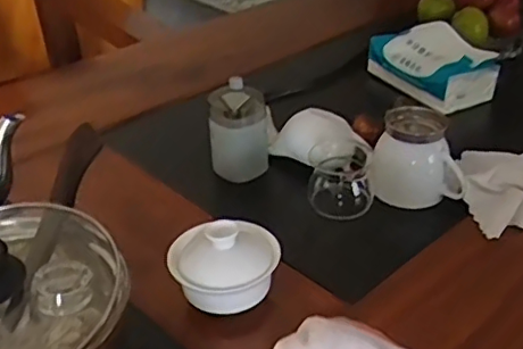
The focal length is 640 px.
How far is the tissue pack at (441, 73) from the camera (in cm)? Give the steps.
Edges: (373, 36), (489, 101)
Physical size ~ 17.2 cm
Size in pixels = sqrt((489 - 373)**2 + (101 - 36)**2) = 133 px
Depth = focal length * physical size / size in pixels = 640 * 17.2 / 133 = 82.8 cm
